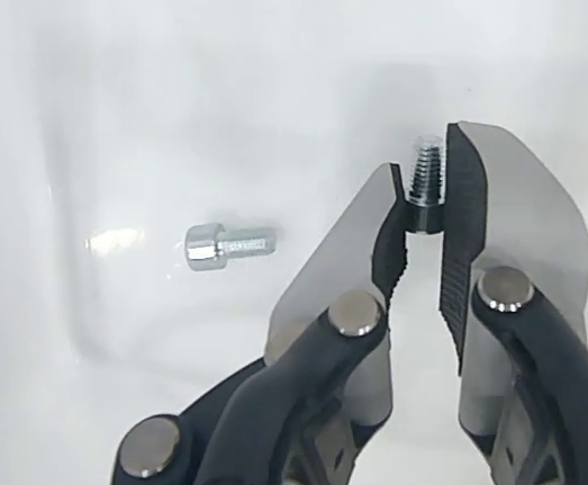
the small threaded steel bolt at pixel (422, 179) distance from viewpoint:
11.5 cm
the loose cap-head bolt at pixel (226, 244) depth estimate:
16.5 cm
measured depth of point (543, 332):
7.4 cm
